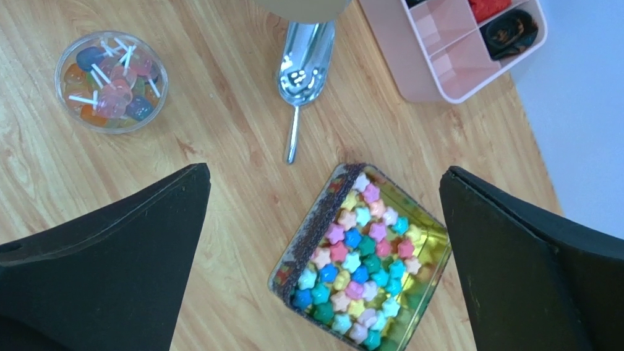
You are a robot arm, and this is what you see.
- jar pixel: (112, 82)
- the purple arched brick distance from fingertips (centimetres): not visible
